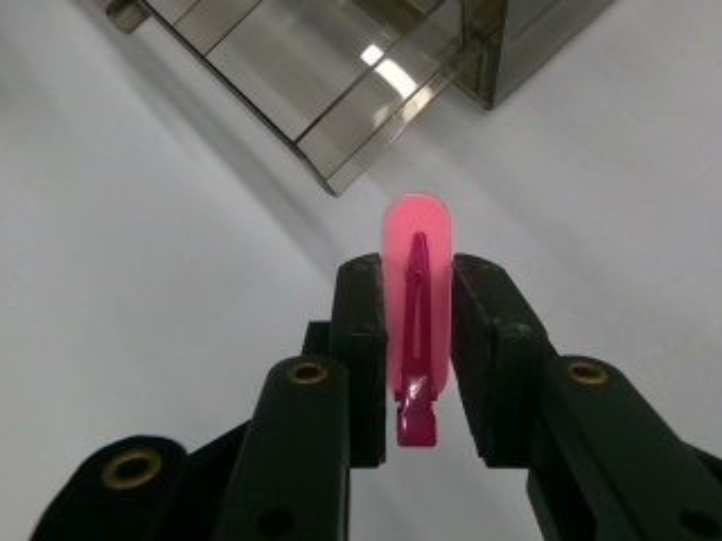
Prompt: Camera distance of point <244, 185>?
Response: Point <244, 185> sits about 0.200 meters away.

Prompt: Which has the larger distance to the camera, point <111, 32> or point <183, 194>?
Response: That's point <111, 32>.

Prompt: How far away from the viewer does point <197, 377> sit?
Response: Roughly 0.180 meters.

